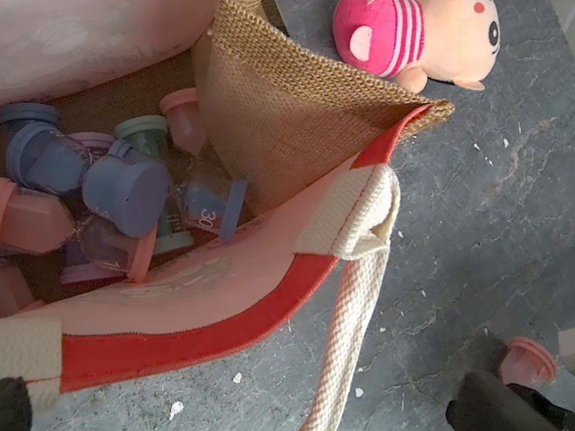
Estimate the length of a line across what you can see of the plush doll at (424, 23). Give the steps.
True size ≈ 16.3 cm
Edge pixels: (333, 26), (498, 22)
Size in pixels = √((498 − 333)² + (26 − 22)²) = 165 px
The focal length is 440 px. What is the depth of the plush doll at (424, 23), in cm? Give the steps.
Depth = focal length × true size ÷ size in pixels = 440 × 16.3 ÷ 165 = 43.5 cm
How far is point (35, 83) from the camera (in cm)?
29.6
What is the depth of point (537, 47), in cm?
59.5
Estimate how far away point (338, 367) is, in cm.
18.0
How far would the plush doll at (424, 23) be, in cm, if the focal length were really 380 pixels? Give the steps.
Depth = focal length × true size ÷ size in pixels = 380 × 16.3 ÷ 165 = 37.5 cm
